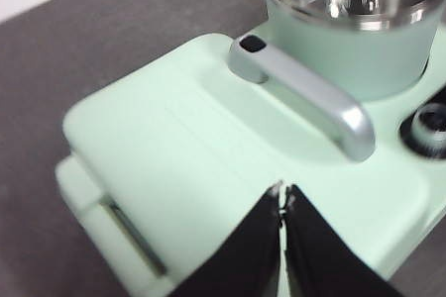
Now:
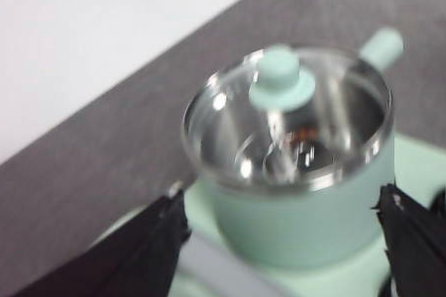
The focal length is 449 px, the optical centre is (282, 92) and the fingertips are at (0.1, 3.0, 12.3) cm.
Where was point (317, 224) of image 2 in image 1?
[363, 61]
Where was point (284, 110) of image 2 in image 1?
out of view
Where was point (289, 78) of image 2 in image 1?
out of view
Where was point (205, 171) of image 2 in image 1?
[283, 0]
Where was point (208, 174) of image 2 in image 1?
[285, 2]
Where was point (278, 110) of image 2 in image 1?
out of view
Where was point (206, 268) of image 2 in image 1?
[279, 67]
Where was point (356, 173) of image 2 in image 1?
[401, 28]
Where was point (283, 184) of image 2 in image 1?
[343, 21]
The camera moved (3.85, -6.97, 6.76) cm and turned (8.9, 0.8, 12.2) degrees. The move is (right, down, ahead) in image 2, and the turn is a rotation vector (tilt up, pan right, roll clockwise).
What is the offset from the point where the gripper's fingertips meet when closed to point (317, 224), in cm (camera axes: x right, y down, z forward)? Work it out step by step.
In image 1: (363, 61)
Lens distortion: small
Corrected for the turn = (363, 61) rotated by (-8.9, -0.8, -12.2) degrees = (356, 115)
Parallax in y = 115 − 224 = -109 px
Pixels from centre = 115 − 92 = 23 px
Depth = (focal length × move down − pixels from centre × move ahead) ÷ parallax = (449 × (-6.97) − 23 × 6.76) ÷ (-109) = (-3129.53 − 155.48) ÷ (-109) = -3285.01 ÷ (-109) = 30.1 cm
Right of the camera = (x − centre x) × depth ÷ focal length = (317 − 282) × 30.1 ÷ 449 = 2.3 cm
Down from the camera = (y − centre y) × depth ÷ focal length = (224 − 92) × 30.1 ÷ 449 = 8.8 cm
From the fingertips = (right, down, depth) − fingertips = (2.3, 8.8, 30.1) − (0.1, 3.0, 12.3) = (2.2, 5.8, 17.8) cm
If I closed now, would that point be between the fingertips? no
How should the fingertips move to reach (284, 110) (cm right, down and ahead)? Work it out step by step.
In image 1: out of view, so can't triangulate
Estimated depth ≈ 31.5 cm
Right of the camera = (x − centre x) × depth ÷ focal length = (284 − 282) × 31.5 ÷ 449 = 0.1 cm
Down from the camera = (y − centre y) × depth ÷ focal length = (110 − 92) × 31.5 ÷ 449 = 1.3 cm
From the fingertips = (right, down, depth) − fingertips = (0.1, 1.3, 31.5) − (0.1, 3.0, 12.3) = (0.0, -1.7, 19.2) cm
If I closed now, would that point be between the fingertips? no
